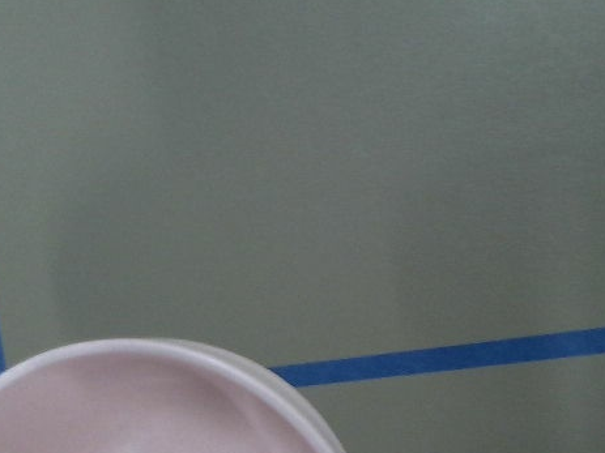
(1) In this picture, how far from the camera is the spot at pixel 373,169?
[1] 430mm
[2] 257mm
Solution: [2] 257mm
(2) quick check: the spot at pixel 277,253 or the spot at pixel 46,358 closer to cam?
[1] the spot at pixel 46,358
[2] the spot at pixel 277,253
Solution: [1] the spot at pixel 46,358
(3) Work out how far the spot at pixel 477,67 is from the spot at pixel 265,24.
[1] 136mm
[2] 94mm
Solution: [2] 94mm
